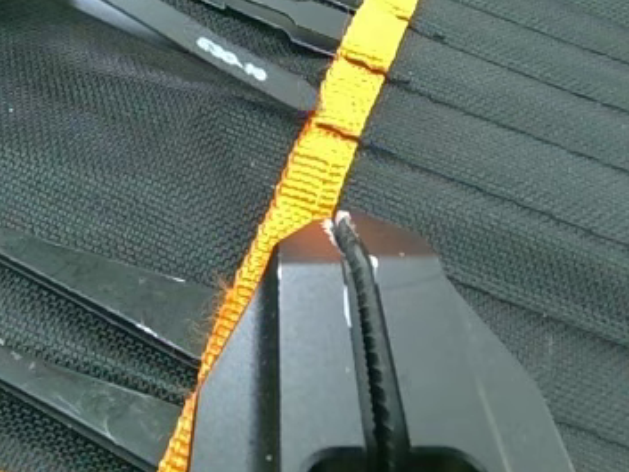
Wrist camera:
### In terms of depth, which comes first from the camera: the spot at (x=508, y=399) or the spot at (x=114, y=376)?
spot at (x=508, y=399)

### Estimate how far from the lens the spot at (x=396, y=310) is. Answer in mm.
71

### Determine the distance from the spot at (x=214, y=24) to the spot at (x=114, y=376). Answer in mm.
71

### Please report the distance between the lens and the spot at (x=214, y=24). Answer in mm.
133

